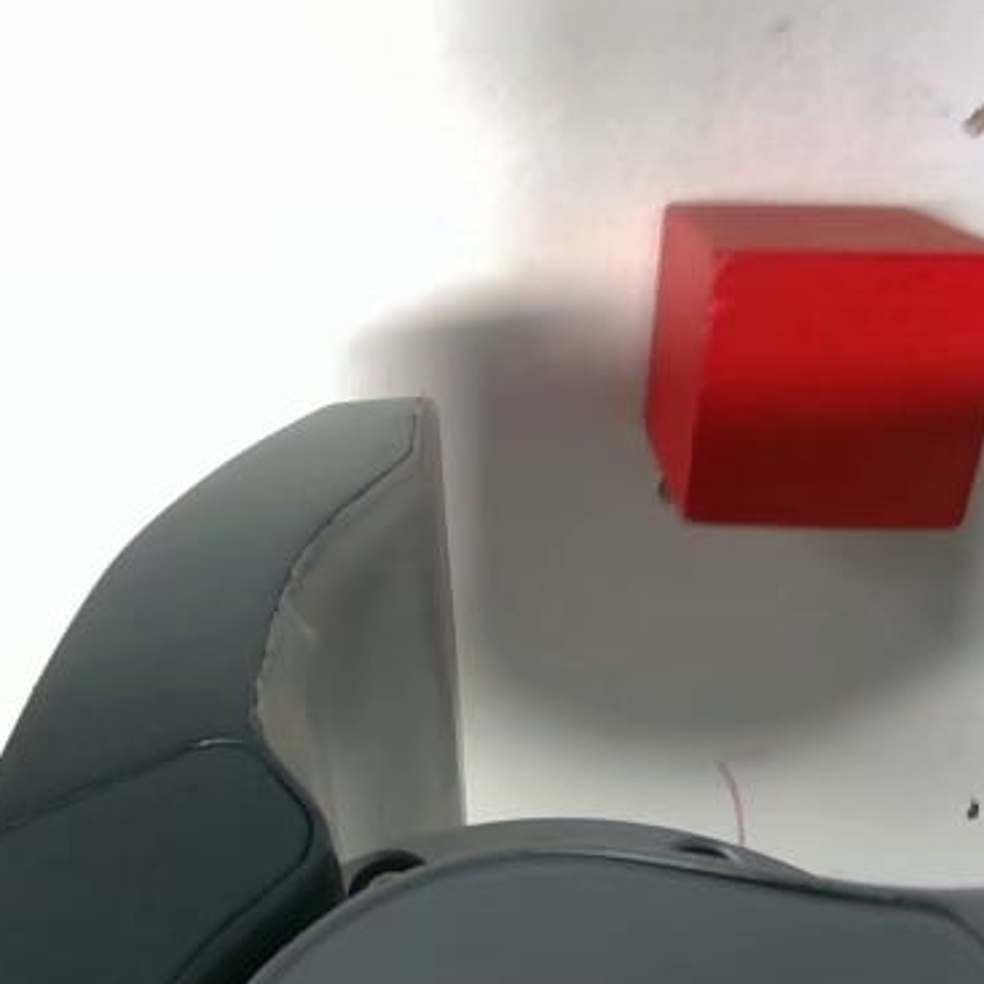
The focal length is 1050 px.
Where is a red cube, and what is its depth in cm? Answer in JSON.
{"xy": [829, 341], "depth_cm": 14.0}
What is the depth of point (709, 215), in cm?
16.1
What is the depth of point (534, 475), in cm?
19.1
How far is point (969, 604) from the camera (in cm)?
19.8
